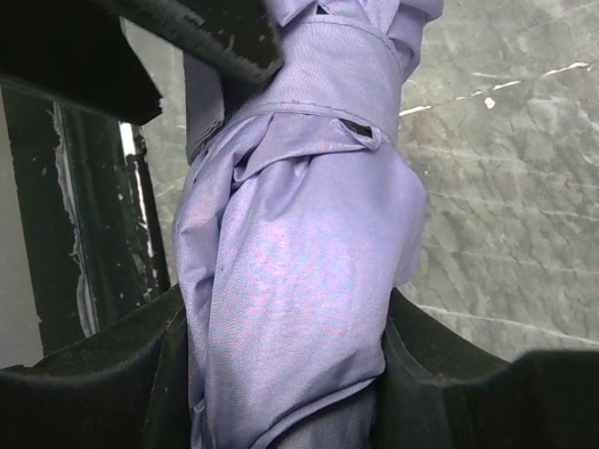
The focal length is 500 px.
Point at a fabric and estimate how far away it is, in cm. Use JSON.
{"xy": [300, 215], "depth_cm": 9.1}
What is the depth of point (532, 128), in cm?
31.7
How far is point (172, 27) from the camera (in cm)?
9.0
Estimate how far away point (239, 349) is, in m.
0.09
